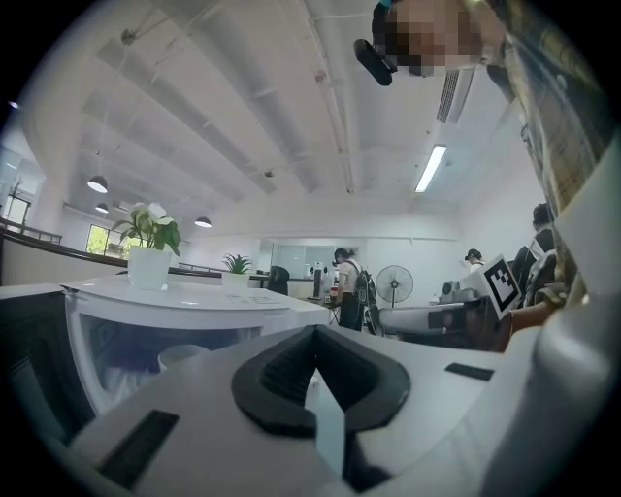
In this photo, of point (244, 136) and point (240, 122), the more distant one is point (244, 136).
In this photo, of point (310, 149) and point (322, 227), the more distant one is point (322, 227).
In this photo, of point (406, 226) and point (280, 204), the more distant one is point (280, 204).
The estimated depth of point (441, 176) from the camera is 2.40 m.
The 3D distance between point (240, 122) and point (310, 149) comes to 1.49 m.
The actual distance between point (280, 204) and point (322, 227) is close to 1.57 m.
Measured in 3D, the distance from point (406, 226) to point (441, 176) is 1.45 m.
